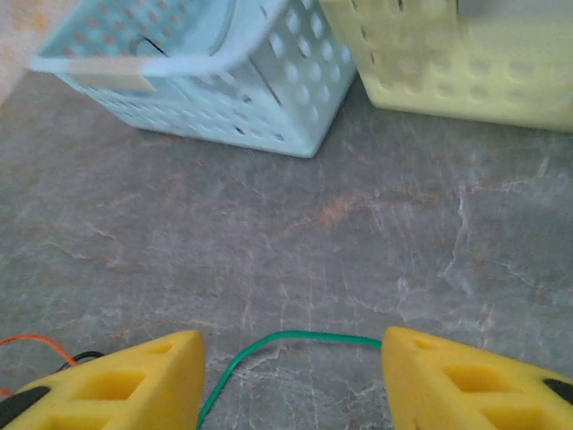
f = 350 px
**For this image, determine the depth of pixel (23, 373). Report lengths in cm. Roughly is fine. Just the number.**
23

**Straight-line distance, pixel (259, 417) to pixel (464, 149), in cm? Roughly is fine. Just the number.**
16

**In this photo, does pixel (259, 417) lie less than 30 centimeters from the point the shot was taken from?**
yes

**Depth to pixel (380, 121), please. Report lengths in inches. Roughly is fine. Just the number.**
8

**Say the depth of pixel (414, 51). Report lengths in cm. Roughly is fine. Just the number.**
15

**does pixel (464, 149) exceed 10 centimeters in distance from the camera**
yes

